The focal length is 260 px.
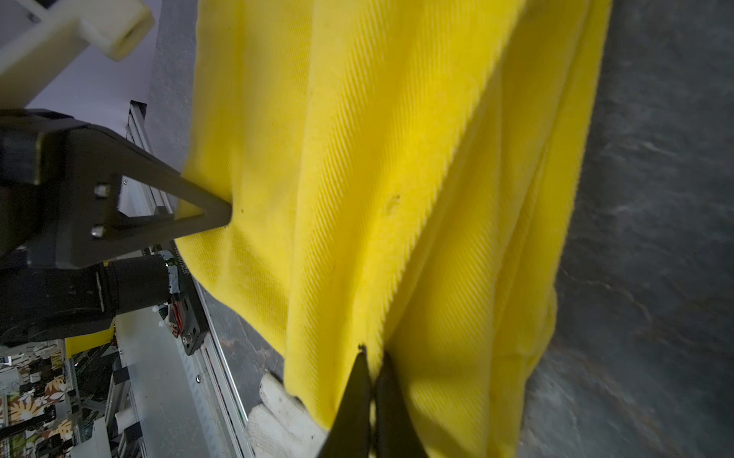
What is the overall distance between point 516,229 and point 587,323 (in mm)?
42

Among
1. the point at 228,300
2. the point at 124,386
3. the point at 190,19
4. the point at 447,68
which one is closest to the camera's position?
the point at 447,68

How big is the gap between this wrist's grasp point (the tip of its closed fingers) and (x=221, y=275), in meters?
0.12

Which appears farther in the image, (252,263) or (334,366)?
(252,263)

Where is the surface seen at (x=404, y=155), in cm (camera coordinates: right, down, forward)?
(1.1, -1.9, 7.7)

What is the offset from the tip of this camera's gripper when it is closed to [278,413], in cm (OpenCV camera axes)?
(-7.3, 9.3, 11.4)

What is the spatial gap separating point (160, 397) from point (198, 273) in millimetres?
441

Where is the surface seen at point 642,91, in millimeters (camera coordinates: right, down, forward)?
(85, -38, 79)

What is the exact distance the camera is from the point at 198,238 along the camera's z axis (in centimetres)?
16.8

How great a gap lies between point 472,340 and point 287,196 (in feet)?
0.36

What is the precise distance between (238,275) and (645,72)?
19.7 cm

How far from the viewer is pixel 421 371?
3.15 inches

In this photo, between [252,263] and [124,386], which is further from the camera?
[124,386]

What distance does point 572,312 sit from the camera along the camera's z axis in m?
0.09

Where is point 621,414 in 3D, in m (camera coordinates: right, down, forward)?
(0.086, 0.060, 0.087)

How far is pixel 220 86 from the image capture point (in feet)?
0.52

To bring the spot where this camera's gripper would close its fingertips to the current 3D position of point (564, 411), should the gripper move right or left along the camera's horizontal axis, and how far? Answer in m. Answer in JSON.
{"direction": "right", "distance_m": 0.074}

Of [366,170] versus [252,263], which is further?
[252,263]

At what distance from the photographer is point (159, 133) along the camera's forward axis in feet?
1.16

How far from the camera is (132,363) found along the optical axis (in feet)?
1.86

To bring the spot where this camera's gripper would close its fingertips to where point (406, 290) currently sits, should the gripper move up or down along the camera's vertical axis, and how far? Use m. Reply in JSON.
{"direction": "up", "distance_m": 0.032}

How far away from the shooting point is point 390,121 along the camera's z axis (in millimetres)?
78

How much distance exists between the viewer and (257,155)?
153 millimetres

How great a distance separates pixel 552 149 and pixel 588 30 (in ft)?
0.12

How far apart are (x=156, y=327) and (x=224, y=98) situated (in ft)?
1.43

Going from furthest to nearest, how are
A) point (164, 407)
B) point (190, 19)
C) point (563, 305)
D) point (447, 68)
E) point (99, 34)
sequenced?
point (164, 407) → point (190, 19) → point (99, 34) → point (563, 305) → point (447, 68)

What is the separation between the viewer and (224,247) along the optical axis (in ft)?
0.54
